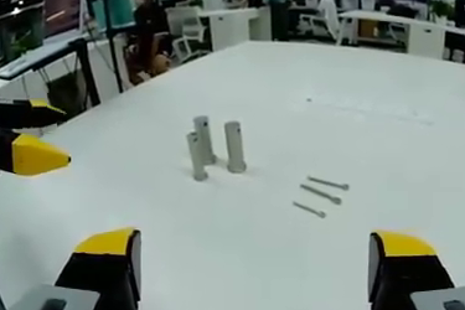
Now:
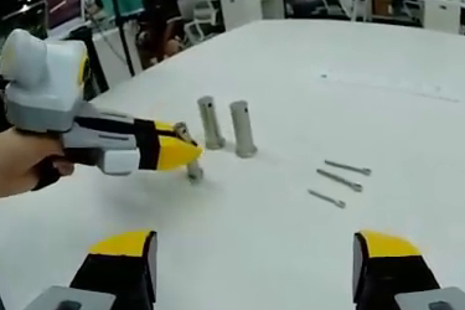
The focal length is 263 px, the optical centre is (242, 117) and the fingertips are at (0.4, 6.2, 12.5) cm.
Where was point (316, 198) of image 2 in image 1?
[300, 209]
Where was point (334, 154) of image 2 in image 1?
[316, 170]
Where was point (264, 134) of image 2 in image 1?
[254, 151]
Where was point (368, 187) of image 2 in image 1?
[347, 200]
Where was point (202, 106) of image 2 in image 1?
[198, 124]
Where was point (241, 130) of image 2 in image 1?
[233, 148]
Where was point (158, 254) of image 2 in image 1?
[142, 254]
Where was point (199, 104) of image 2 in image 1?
[194, 123]
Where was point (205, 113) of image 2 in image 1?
[200, 131]
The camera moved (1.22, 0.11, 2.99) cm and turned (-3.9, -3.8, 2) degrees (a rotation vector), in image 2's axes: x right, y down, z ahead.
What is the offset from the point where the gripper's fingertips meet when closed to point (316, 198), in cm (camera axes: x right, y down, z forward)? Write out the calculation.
Same point in image 1: (300, 209)
Lens distortion: too large to triangulate
Depth by eye ≈ 23.3 cm
Right of the camera ≈ 6.9 cm
Down from the camera ≈ 7.6 cm
From the fingertips = (right, down, depth) - fingertips = (6.9, 7.6, 23.3) - (0.4, 6.2, 12.5) = (6.5, 1.4, 10.8) cm
Between the fingers? no
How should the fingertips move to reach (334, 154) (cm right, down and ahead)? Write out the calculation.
Same point in image 1: (316, 170)
Lens distortion: small
With the camera's turn undone = (316, 170) rotated by (3.9, 3.8, -2) degrees = (336, 150)
Parallax in y = 150 - 154 = -4 px, too small to triangulate
Depth by eye ≈ 28.2 cm
Right of the camera ≈ 10.3 cm
Down from the camera ≈ 4.1 cm
From the fingertips = (right, down, depth) - fingertips = (10.3, 4.1, 28.2) - (0.4, 6.2, 12.5) = (9.9, -2.1, 15.7) cm
Between the fingers? no
